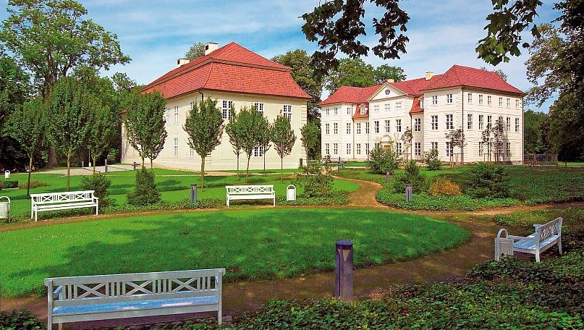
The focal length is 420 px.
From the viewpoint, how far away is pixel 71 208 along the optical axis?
1446cm

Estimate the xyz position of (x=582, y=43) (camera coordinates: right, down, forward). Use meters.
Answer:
(9.47, -3.99, 13.79)

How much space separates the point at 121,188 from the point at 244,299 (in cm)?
1873

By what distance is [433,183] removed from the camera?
20.1m

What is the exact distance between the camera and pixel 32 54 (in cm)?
3861

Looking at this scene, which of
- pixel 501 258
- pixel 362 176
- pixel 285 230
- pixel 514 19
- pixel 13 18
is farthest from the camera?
pixel 13 18

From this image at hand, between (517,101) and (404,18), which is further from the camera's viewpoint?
(517,101)

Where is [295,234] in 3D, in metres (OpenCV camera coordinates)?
(0.09, 1.80, 10.76)

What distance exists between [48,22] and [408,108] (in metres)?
42.4

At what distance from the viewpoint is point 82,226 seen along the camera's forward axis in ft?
40.3

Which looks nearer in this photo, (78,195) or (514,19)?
(514,19)

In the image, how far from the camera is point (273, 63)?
40822 mm

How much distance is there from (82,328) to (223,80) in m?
32.2

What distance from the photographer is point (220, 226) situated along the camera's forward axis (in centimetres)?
1182

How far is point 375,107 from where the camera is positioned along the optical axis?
191ft

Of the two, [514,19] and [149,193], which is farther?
[149,193]

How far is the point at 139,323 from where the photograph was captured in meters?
5.27

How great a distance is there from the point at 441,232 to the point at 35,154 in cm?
3634

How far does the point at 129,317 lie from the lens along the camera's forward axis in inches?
199

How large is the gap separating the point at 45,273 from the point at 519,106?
5977 cm

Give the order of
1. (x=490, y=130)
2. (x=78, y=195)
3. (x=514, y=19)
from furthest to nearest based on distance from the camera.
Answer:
(x=490, y=130) → (x=78, y=195) → (x=514, y=19)

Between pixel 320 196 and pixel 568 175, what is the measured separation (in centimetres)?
1964

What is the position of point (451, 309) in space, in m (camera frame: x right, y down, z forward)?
(1.85, 1.67, 4.90)
